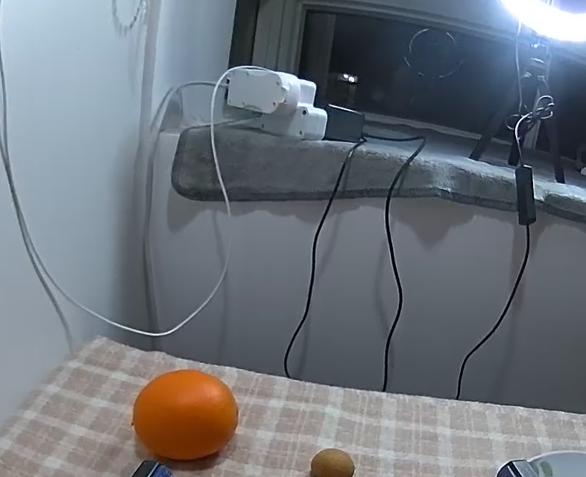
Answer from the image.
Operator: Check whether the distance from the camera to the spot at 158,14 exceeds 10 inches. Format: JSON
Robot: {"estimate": true}
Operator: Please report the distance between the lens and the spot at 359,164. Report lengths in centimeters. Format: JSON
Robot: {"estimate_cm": 51.4}
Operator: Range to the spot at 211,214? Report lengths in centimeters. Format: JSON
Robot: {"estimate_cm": 56.5}
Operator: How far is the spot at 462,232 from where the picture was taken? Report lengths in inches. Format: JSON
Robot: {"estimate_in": 20.6}
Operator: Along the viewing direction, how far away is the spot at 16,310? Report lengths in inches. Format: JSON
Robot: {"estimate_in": 13.3}
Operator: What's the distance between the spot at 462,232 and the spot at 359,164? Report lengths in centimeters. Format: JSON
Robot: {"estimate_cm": 14.6}
